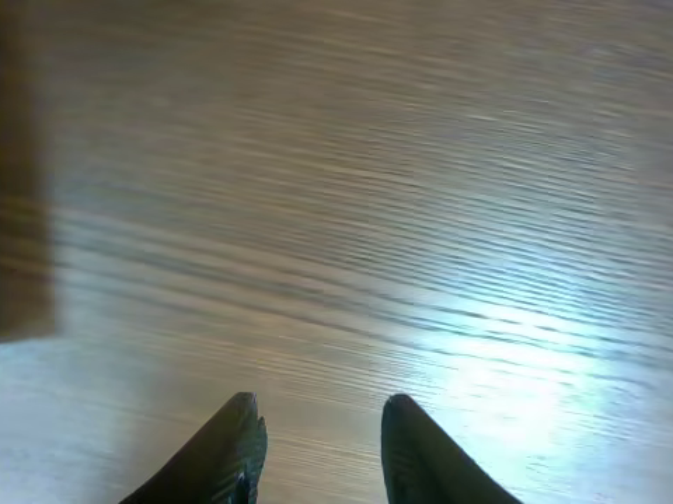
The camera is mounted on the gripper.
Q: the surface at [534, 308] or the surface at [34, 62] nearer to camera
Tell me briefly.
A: The surface at [34, 62].
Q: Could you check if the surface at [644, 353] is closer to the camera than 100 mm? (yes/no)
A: No
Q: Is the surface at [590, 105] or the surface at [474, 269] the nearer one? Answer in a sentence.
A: The surface at [590, 105] is closer to the camera.
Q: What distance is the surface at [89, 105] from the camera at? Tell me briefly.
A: Around 153 mm.
